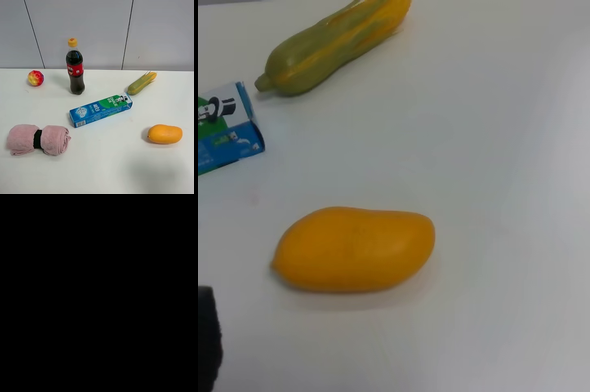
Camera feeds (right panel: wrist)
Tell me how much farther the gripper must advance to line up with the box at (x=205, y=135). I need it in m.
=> 0.331 meters
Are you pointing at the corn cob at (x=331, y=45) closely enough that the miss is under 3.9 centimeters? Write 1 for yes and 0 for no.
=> 0
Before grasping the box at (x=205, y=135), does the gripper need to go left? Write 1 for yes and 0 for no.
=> 1
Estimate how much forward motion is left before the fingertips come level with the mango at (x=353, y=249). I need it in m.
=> 0.211 meters
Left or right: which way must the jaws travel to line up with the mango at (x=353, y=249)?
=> Left
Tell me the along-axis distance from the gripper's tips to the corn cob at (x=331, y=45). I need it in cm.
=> 42.8 centimeters
